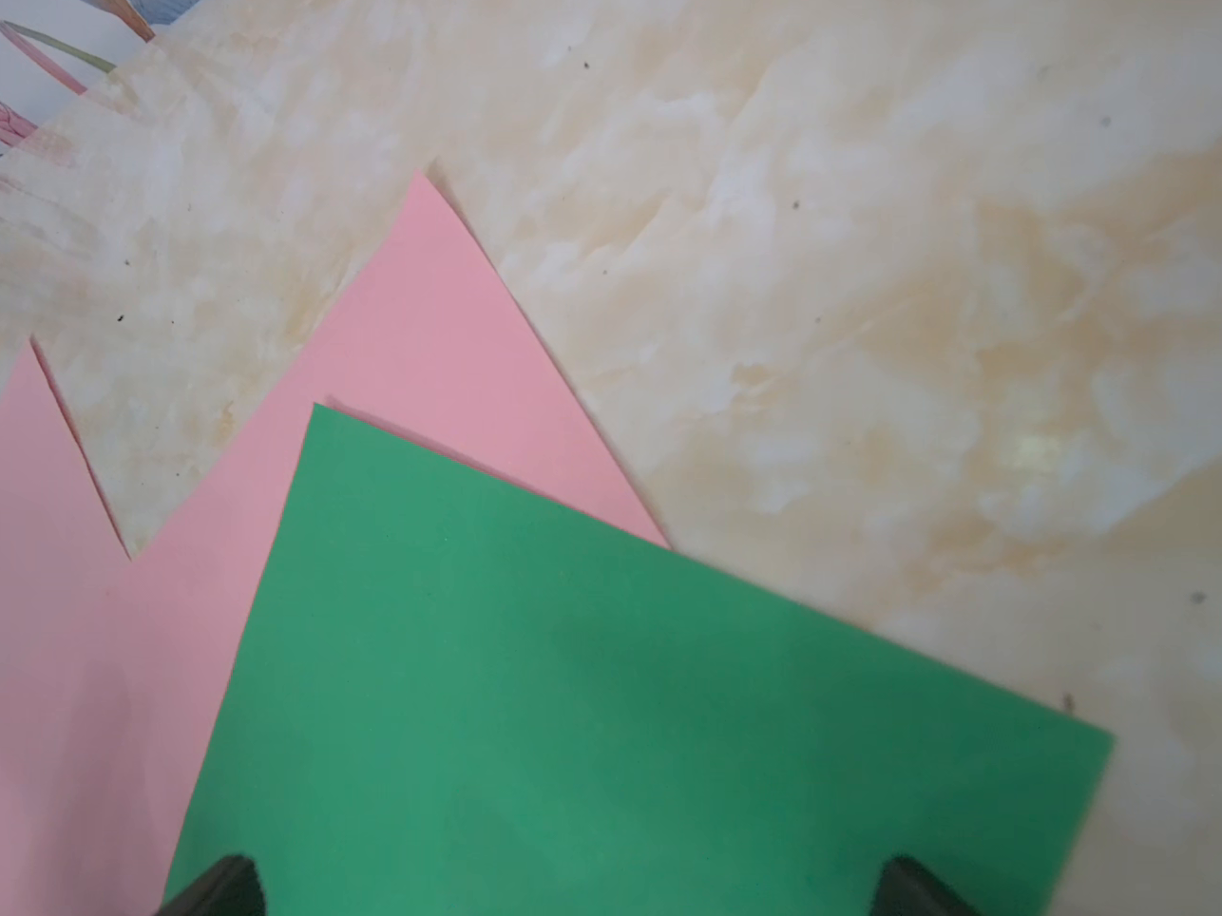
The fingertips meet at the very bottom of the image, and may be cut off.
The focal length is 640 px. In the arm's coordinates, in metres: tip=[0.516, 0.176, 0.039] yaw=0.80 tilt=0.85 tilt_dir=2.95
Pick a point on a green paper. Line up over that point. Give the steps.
Green paper: pixel (572, 779)
Spot straight below the gripper: (642, 868)
Offset right in the image ≈ -0.015 m
Offset up in the image ≈ 0.012 m
Image right, in the arm's axes = (cos(yaw), sin(yaw)) = (cos(0.80), sin(0.80)) = (0.697, 0.717)
Image up, in the arm's axes = (-sin(yaw), cos(yaw)) = (-0.717, 0.697)
Move = offset right · image right + offset up · image up = -0.015 · (0.697, 0.717) + 0.012 · (-0.717, 0.697) = (-0.019, -0.002) m
Goal = tip + move = (0.516, 0.176) + (-0.019, -0.002) = (0.497, 0.174) m
Length of the move = √((-0.019)² + (-0.002)²) = 0.019 m
Already lined up (within 0.02 m)? 0.019 < 0.02, so yes
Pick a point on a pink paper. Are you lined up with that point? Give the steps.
Pink paper: pixel (90, 727)
Spot straight below the gripper: (642, 868)
Offset right in the image ≈ -0.222 m
Offset up in the image ≈ 0.015 m
Image right, in the arm's axes = (cos(yaw), sin(yaw)) = (cos(0.80), sin(0.80)) = (0.697, 0.717)
Image up, in the arm's axes = (-sin(yaw), cos(yaw)) = (-0.717, 0.697)
Move = offset right · image right + offset up · image up = -0.222 · (0.697, 0.717) + 0.015 · (-0.717, 0.697) = (-0.165, -0.149) m
Goal = tip + move = (0.516, 0.176) + (-0.165, -0.149) = (0.351, 0.027) m
Length of the move = √((-0.165)² + (-0.149)²) = 0.222 m
Lined up (within 0.02 m)? 0.222 ≥ 0.02, so no
